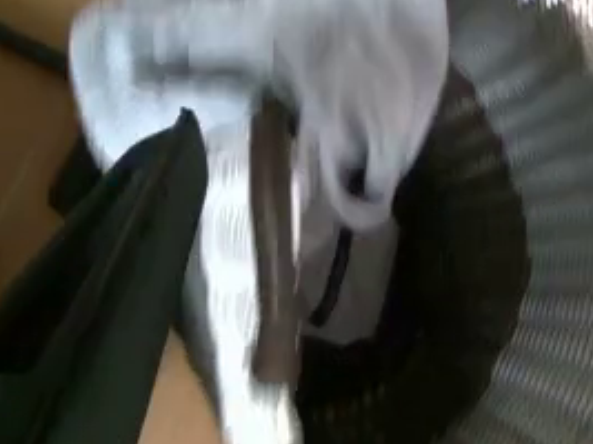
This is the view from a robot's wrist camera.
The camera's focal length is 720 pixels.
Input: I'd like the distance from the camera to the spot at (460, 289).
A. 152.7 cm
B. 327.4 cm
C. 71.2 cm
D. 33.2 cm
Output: C.
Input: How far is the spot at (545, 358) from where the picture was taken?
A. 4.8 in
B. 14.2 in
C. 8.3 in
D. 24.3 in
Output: D.
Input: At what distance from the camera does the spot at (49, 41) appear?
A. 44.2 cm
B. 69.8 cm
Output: B.
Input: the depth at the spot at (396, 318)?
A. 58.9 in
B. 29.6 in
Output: B.
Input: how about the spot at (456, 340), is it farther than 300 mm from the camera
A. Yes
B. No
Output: A.
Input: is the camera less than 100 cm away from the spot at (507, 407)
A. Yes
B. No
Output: A.
